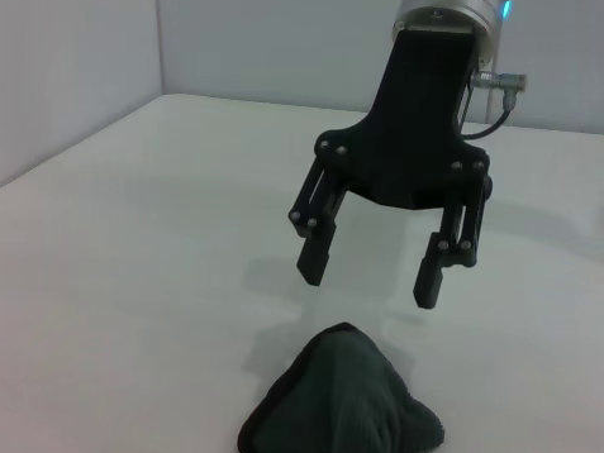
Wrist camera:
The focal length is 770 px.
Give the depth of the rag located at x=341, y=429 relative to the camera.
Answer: It's 37.7 centimetres away.
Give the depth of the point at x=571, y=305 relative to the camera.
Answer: It's 51.6 centimetres away.
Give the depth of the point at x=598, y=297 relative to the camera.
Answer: It's 52.5 centimetres away.
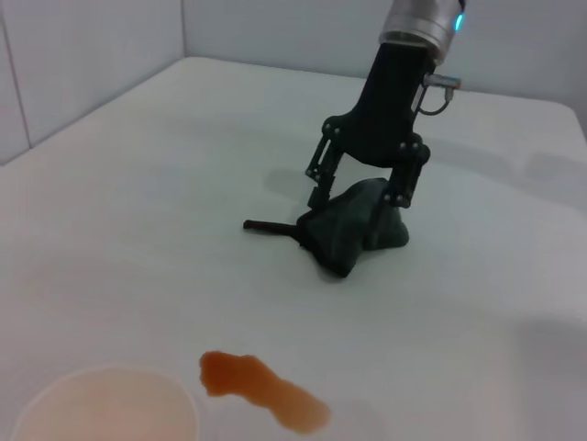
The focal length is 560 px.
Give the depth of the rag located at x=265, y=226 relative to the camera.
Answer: It's 49.2 centimetres away.
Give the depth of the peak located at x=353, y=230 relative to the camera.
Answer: It's 44.7 centimetres away.
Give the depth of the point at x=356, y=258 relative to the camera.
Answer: It's 44.4 centimetres away.
